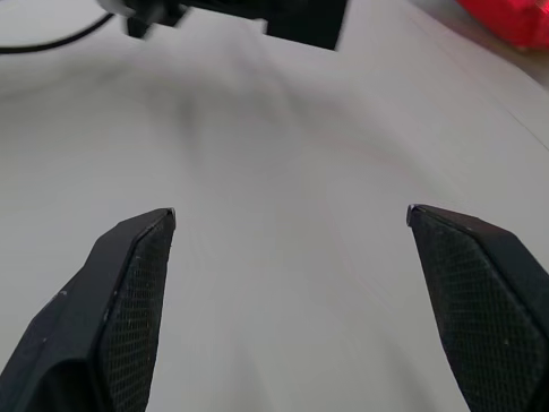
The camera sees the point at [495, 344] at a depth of 0.072 m.
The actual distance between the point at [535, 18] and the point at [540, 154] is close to 0.104 m.
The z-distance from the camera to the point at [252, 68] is 0.322 m.
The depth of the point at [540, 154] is 0.287 m.
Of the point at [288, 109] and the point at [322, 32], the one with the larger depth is the point at [288, 109].
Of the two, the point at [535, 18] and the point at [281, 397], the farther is the point at [535, 18].
